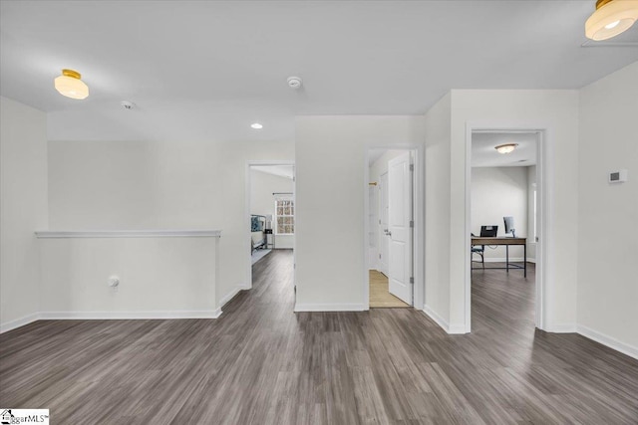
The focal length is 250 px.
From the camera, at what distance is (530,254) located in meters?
6.53

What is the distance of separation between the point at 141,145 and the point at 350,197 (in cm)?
364

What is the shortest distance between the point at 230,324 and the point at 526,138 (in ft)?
17.4

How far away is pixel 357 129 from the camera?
321cm

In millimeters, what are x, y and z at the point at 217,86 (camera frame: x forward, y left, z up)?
(2512, 1000, 1251)

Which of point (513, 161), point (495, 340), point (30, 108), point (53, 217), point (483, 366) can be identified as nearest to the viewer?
point (483, 366)

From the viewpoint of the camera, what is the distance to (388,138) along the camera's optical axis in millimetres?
3223

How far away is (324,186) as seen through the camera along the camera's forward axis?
126 inches

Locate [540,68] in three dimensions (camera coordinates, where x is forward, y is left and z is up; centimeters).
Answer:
(223, -195, 127)

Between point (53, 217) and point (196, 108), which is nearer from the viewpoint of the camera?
point (196, 108)

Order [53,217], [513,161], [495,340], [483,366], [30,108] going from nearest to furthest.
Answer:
[483,366] < [495,340] < [30,108] < [53,217] < [513,161]

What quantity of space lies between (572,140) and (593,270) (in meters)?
1.31

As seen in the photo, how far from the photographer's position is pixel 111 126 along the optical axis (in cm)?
365

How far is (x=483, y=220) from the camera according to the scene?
268 inches

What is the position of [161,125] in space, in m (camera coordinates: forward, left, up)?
(3.60, 2.23, 1.23)

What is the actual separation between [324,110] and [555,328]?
3405 mm

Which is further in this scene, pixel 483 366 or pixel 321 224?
pixel 321 224

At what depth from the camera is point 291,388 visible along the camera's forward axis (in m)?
1.75

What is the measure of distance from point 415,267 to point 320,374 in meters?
1.91

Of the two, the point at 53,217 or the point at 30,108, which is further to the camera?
the point at 53,217

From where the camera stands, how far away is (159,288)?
3025 mm

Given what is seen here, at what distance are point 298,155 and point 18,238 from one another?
3299 mm

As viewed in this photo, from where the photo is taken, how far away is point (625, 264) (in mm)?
2215
